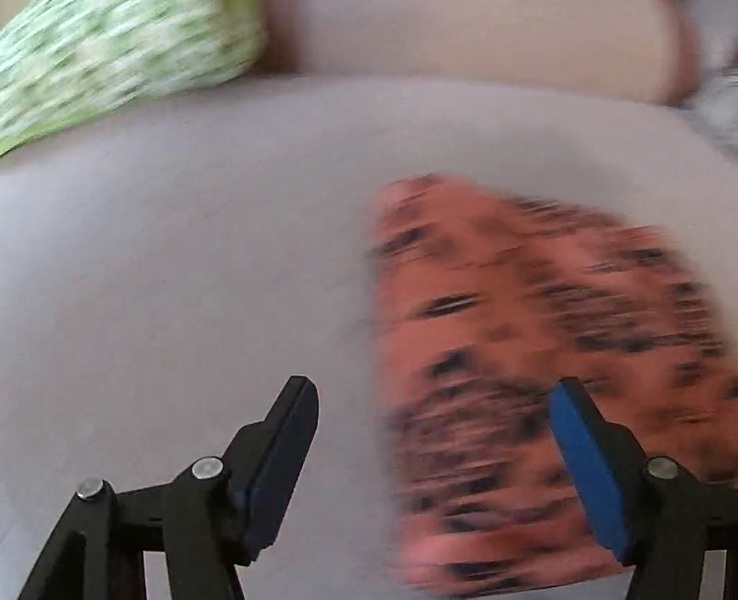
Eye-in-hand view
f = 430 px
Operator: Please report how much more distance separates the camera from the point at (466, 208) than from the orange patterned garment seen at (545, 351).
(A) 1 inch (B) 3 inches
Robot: B
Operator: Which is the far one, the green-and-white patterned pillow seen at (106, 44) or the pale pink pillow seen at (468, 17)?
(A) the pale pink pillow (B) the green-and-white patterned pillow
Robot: A
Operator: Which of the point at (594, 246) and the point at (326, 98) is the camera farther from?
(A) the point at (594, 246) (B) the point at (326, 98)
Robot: B
